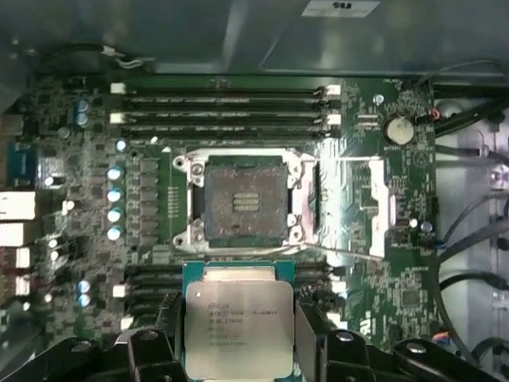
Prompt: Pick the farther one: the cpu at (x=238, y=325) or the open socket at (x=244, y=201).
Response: the open socket

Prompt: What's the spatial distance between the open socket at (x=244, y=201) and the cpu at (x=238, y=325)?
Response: approx. 12.8 centimeters

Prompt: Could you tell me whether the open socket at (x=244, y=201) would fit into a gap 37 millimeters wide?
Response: no

